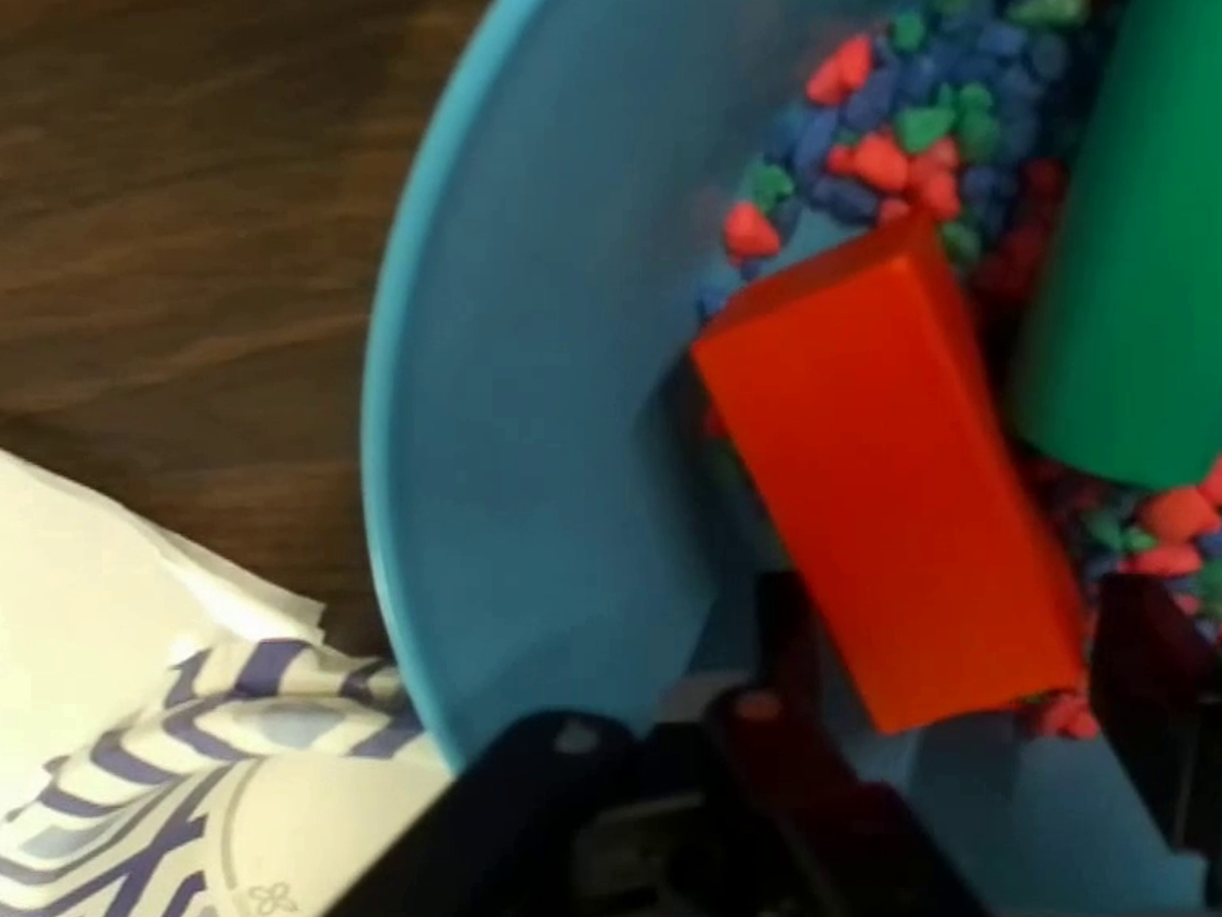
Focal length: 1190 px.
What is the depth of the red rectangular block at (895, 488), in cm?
14.3
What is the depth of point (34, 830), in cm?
18.3
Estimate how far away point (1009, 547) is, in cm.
14.2
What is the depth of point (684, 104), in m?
0.135
